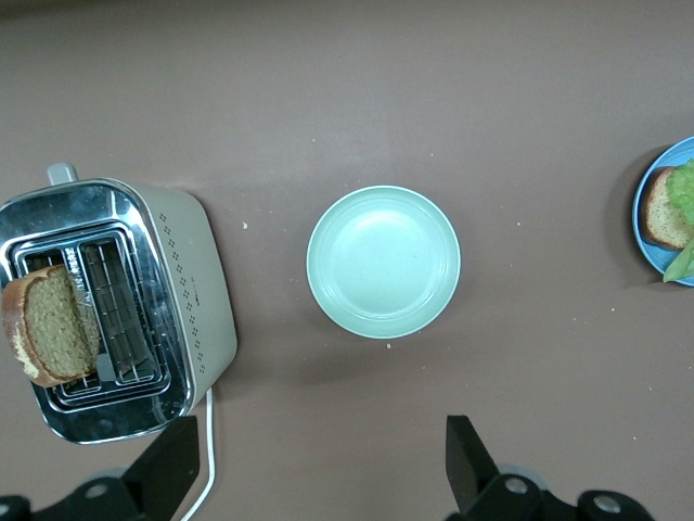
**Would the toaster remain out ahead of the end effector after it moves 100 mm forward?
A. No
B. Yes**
B. Yes

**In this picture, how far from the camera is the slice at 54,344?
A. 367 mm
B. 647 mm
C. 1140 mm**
A. 367 mm

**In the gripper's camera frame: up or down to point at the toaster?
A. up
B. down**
A. up

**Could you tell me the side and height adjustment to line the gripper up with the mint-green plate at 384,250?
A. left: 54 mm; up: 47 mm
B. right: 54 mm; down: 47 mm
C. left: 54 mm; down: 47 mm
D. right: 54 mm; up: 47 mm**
D. right: 54 mm; up: 47 mm

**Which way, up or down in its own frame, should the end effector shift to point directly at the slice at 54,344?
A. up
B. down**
B. down

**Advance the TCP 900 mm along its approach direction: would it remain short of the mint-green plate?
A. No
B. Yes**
A. No

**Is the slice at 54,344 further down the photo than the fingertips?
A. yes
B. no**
B. no

